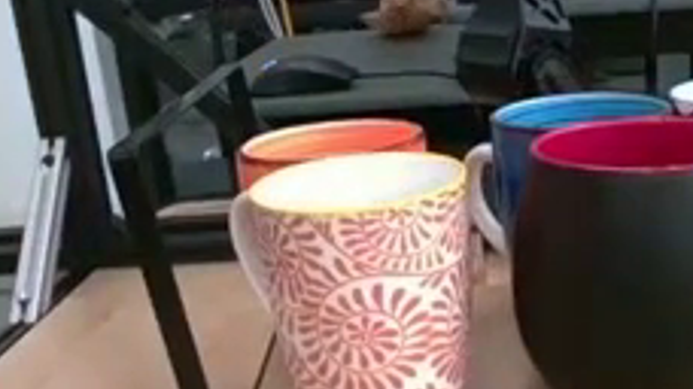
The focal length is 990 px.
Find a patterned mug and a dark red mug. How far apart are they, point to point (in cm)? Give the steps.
Patterned mug: at (354, 241), depth ≈ 34.0 cm
Dark red mug: at (645, 229), depth ≈ 34.5 cm
Difference across the image ≈ 10.2 cm
Depth difference = 34.5 - 34.0 = 0.5 cm
Distance = √(difference across the image² + depth difference²) = √(10.2² + 0.5²) = 10.2 cm
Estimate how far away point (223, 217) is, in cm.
81.3
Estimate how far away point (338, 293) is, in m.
0.349
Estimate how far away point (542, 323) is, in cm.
38.5
